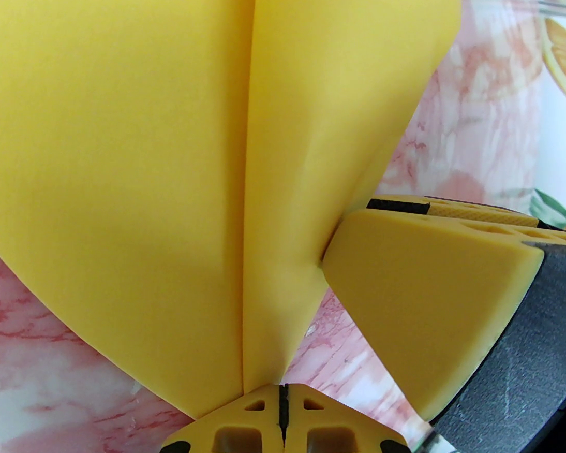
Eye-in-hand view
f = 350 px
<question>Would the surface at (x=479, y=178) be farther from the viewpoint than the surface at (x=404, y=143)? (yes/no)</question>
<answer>Yes</answer>
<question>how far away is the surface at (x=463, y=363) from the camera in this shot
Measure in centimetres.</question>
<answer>Approx. 4.7 cm</answer>
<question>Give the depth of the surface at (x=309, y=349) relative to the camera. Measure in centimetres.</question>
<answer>Approx. 9.9 cm</answer>
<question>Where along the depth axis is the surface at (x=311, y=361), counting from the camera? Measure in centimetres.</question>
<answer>Approx. 10.1 cm</answer>
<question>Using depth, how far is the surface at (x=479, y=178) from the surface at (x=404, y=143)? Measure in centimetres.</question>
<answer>Approx. 10.7 cm</answer>
